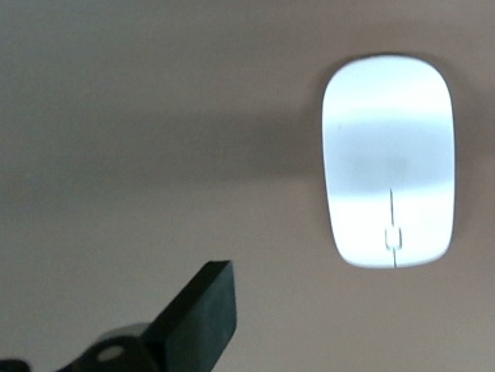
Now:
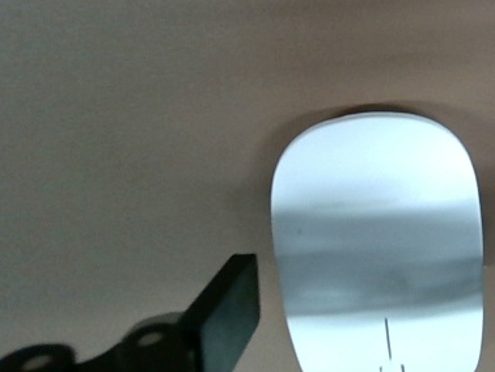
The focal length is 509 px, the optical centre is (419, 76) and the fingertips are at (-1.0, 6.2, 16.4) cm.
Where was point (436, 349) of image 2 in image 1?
[423, 221]
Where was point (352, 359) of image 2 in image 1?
[366, 222]
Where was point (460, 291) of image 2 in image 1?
[440, 176]
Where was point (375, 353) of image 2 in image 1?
[382, 218]
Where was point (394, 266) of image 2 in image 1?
[397, 157]
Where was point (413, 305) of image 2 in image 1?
[409, 182]
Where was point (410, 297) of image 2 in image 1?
[407, 177]
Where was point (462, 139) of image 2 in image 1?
[444, 76]
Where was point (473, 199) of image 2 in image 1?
[449, 117]
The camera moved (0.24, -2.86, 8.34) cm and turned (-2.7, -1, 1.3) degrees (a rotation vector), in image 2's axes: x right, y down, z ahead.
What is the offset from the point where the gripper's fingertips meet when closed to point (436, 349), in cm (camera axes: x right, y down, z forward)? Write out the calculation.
Same point in image 1: (423, 221)
Lens distortion: small
With the camera's turn undone = (423, 221) rotated by (2.7, 1, -1.3) degrees = (435, 195)
Disparity in y = 195 - 349 = -154 px
Pixels from centre = 195 - 76 = 119 px
Depth = (focal length * move down - pixels from centre * move ahead) / disparity = (509 * (-2.86) - 119 * 8.34) / (-154) = (-1455.74 - 992.46) / (-154) = -2448.2 / (-154) = 15.9 cm
Right of the camera = (x - centre x) * depth / focal length = (436 - 419) * 15.9 / 509 = 0.5 cm
Down from the camera = (y - centre y) * depth / focal length = (349 - 76) * 15.9 / 509 = 8.5 cm
Offset = (right, down, depth) - fingertips = (0.5, 8.5, 15.9) - (-1.0, 6.2, 16.4) = (1.5, 2.3, -0.5) cm
Between the fingers? no
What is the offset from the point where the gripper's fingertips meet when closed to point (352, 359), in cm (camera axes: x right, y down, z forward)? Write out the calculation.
Same point in image 1: (366, 222)
Lens distortion: small
With the camera's turn undone = (366, 222) rotated by (2.7, 1, -1.3) degrees = (379, 197)
Disparity in y = 197 - 359 = -162 px
Pixels from centre = 197 - 76 = 121 px
Depth = (focal length * move down - pixels from centre * move ahead) / disparity = (509 * (-2.86) - 121 * 8.34) / (-162) = (-1455.74 - 1009.14) / (-162) = -2464.88 / (-162) = 15.2 cm
Right of the camera = (x - centre x) * depth / focal length = (352 - 419) * 15.2 / 509 = -2.0 cm
Down from the camera = (y - centre y) * depth / focal length = (359 - 76) * 15.2 / 509 = 8.5 cm
Offset = (right, down, depth) - fingertips = (-2.0, 8.5, 15.2) - (-1.0, 6.2, 16.4) = (-1.0, 2.3, -1.2) cm
Between the fingers? no
